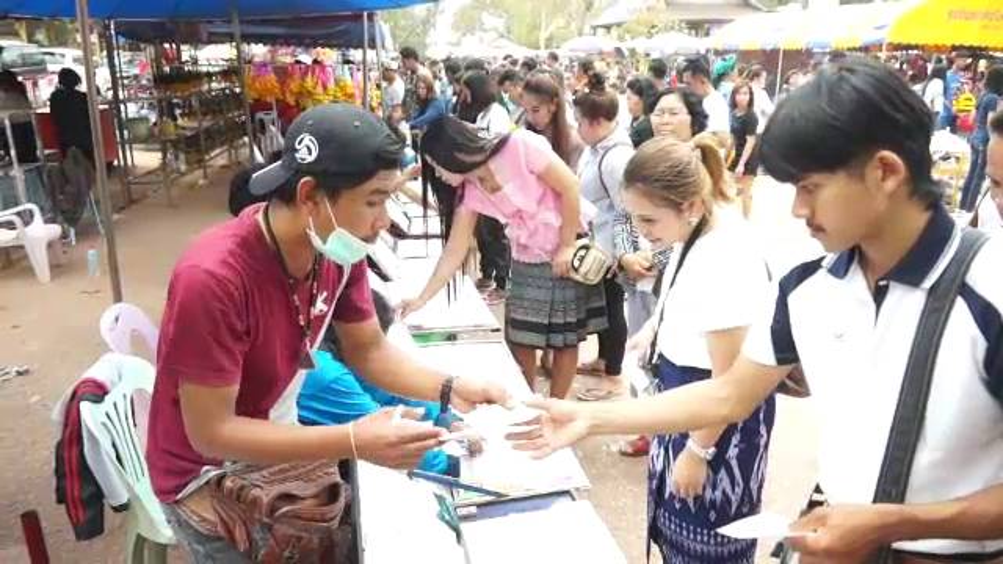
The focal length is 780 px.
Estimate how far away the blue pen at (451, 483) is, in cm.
175.3
